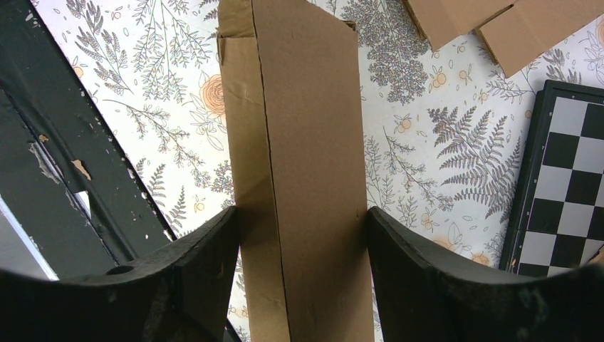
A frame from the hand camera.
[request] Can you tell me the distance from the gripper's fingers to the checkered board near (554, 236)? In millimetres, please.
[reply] 332
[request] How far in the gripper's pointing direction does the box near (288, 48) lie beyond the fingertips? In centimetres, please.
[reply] 2.1
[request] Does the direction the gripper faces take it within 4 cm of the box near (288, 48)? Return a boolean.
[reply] False
